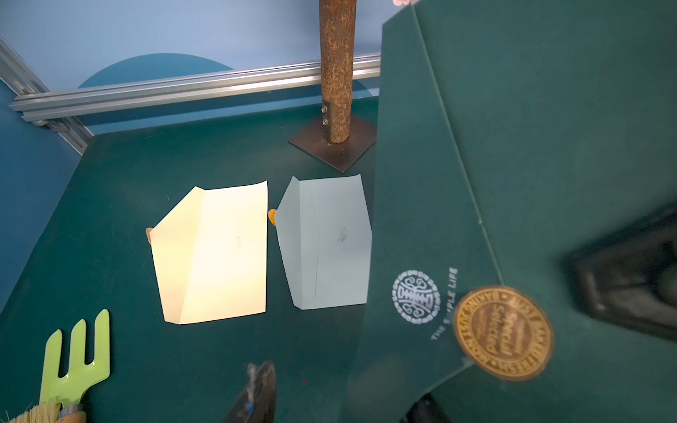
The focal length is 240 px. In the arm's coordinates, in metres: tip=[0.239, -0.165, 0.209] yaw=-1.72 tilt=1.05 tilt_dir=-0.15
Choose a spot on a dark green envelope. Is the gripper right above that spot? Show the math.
Dark green envelope: at (527, 146)
Spot straight below the gripper: (336, 385)
Gap right in the image ≈ 0.059 m
Gap up in the image ≈ 0.048 m
Image right, in the arm's axes = (cos(yaw), sin(yaw)) = (cos(-1.72), sin(-1.72)) = (-0.149, -0.989)
Image up, in the arm's axes = (-sin(yaw), cos(yaw)) = (0.989, -0.149)
Move = gap right · image right + gap up · image up = 0.059 · (-0.149, -0.989) + 0.048 · (0.989, -0.149) = (0.039, -0.066) m
New position = tip + move = (0.239, -0.165) + (0.039, -0.066) = (0.278, -0.231) m
Length of the move = √(0.039² + (-0.066)²) = 0.077 m
Lined up (within 0.02 m)? 0.077 ≥ 0.02, so no
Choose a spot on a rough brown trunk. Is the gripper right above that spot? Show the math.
Rough brown trunk: at (337, 80)
Spot straight below the gripper: (336, 385)
Gap right in the image ≈ 0.006 m
Gap up in the image ≈ 0.363 m
Image right, in the arm's axes = (cos(yaw), sin(yaw)) = (cos(-1.72), sin(-1.72)) = (-0.149, -0.989)
Image up, in the arm's axes = (-sin(yaw), cos(yaw)) = (0.989, -0.149)
Move = gap right · image right + gap up · image up = 0.006 · (-0.149, -0.989) + 0.363 · (0.989, -0.149) = (0.358, -0.060) m
New position = tip + move = (0.239, -0.165) + (0.358, -0.060) = (0.597, -0.225) m
Length of the move = √(0.358² + (-0.060)²) = 0.363 m
Lined up (within 0.02 m)? 0.363 ≥ 0.02, so no
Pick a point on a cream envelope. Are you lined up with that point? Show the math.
Cream envelope: at (208, 240)
Spot straight below the gripper: (336, 385)
Gap right in the image ≈ -0.192 m
Gap up in the image ≈ 0.175 m
Image right, in the arm's axes = (cos(yaw), sin(yaw)) = (cos(-1.72), sin(-1.72)) = (-0.149, -0.989)
Image up, in the arm's axes = (-sin(yaw), cos(yaw)) = (0.989, -0.149)
Move = gap right · image right + gap up · image up = -0.192 · (-0.149, -0.989) + 0.175 · (0.989, -0.149) = (0.202, 0.164) m
New position = tip + move = (0.239, -0.165) + (0.202, 0.164) = (0.441, -0.001) m
Length of the move = √(0.202² + 0.164²) = 0.260 m
Lined up (within 0.02 m)? 0.260 ≥ 0.02, so no
